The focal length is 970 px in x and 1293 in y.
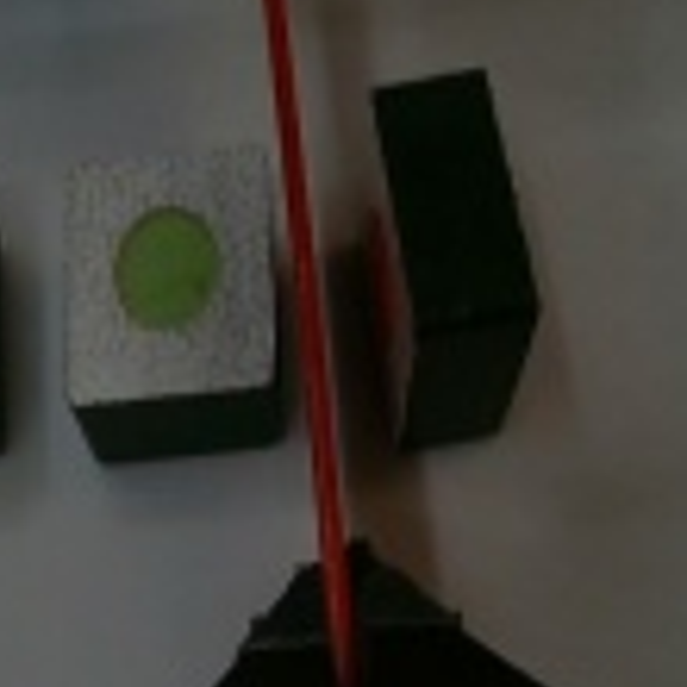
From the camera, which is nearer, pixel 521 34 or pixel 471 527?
pixel 471 527

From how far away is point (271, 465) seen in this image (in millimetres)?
180

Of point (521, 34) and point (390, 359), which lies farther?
point (521, 34)

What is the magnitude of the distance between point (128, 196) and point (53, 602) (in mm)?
56

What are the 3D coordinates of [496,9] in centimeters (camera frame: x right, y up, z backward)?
(3.5, 5.7, -22.7)

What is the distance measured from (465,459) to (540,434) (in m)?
0.015

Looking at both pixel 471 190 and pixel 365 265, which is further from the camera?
pixel 365 265

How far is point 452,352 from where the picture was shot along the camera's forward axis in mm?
153

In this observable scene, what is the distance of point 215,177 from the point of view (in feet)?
0.565

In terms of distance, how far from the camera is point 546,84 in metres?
0.219

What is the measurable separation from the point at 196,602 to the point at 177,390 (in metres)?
0.032

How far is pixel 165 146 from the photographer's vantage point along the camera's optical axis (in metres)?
0.210

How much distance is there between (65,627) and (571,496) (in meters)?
0.095

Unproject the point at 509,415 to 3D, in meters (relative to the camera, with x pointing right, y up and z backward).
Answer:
(0.032, -0.011, -0.187)

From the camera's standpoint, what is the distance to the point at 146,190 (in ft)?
0.562

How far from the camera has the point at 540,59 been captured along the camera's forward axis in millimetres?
222

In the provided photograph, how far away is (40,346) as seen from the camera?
19.1 centimetres

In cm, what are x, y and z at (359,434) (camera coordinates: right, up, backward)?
(0.3, -1.3, -18.3)

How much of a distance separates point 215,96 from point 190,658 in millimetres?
96

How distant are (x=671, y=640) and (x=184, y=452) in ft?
0.299

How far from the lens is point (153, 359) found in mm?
159
